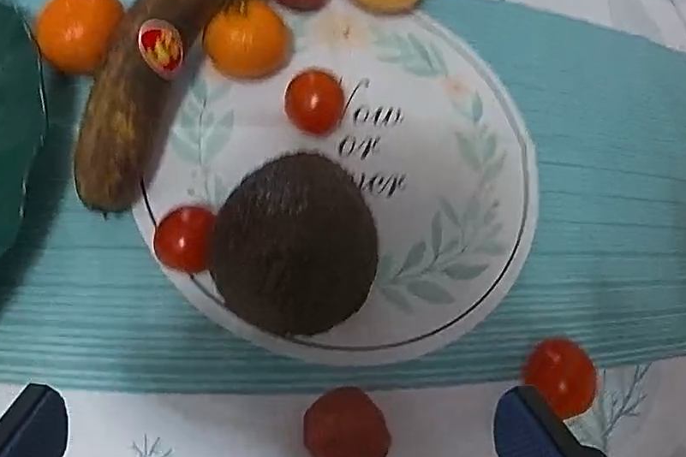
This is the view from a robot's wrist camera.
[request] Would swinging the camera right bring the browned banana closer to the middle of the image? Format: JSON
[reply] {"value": "no"}
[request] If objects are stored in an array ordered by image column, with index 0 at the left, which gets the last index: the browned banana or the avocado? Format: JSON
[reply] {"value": "the avocado"}
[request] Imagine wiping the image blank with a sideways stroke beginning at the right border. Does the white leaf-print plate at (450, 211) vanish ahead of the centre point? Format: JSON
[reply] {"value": "yes"}
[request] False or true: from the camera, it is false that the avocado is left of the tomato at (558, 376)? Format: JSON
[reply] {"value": "false"}
